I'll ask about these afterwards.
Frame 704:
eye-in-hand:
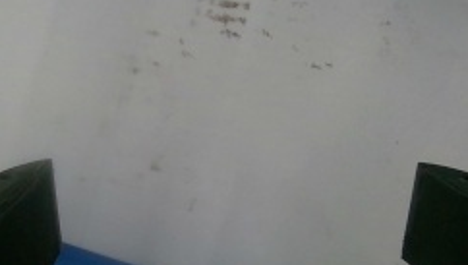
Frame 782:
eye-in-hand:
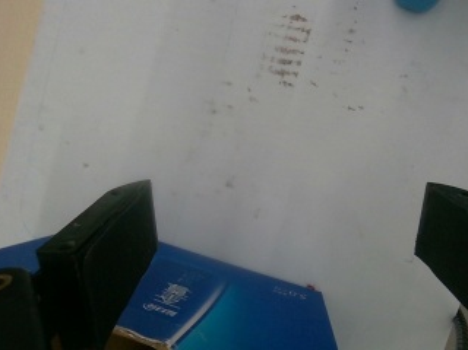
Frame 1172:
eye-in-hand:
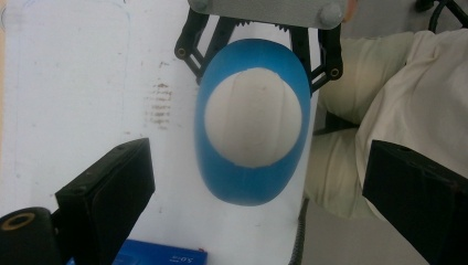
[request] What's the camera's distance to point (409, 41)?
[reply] Roughly 45.4 centimeters
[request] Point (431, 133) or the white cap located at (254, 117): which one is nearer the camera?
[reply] The white cap located at (254, 117)
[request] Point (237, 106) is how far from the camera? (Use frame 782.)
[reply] Roughly 32.8 centimeters
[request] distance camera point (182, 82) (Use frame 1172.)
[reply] Roughly 37.6 centimeters
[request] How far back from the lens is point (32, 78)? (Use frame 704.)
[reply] Roughly 32.4 centimeters
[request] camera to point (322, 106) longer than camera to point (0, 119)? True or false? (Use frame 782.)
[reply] False
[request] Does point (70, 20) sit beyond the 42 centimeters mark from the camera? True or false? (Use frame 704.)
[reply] False
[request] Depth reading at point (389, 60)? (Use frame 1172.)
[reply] Roughly 44.9 centimeters
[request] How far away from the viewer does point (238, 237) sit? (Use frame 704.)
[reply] Roughly 32.8 centimeters
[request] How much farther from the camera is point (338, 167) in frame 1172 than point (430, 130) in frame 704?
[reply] 15.1 centimeters
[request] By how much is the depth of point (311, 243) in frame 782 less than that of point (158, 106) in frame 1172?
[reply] 5.8 centimeters
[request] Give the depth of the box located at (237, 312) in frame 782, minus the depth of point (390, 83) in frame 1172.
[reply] -20.7 centimeters
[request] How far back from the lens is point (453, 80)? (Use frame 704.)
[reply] Roughly 33.4 centimeters
